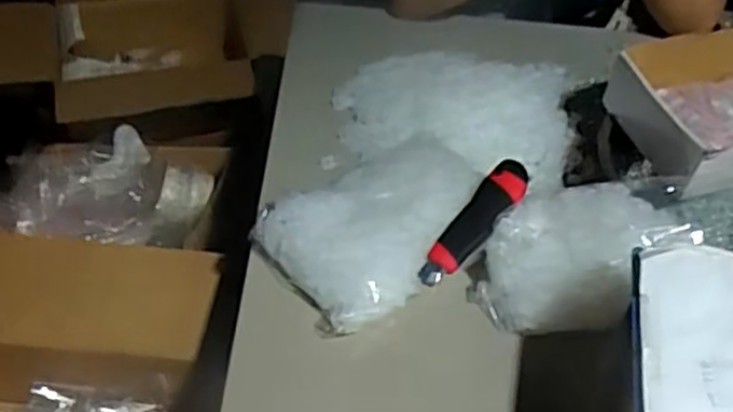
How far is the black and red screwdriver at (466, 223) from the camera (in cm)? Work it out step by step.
Edge pixels: (522, 164), (422, 284)
Physical size across the view: about 14.4 cm
Size in pixels = sqrt((522 - 422)^2 + (284 - 164)^2) = 156 px
Focal length: about 770 px
Distance = focal length * physical size / size in pixels = 770 * 14.4 / 156 = 71.1 cm
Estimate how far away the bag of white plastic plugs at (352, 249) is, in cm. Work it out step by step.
Edge pixels: (283, 276), (481, 176)
Physical size across the view: about 21.1 cm
Size in pixels = sqrt((481 - 283)^2 + (276 - 176)^2) = 222 px
Distance = focal length * physical size / size in pixels = 770 * 21.1 / 222 = 73.2 cm
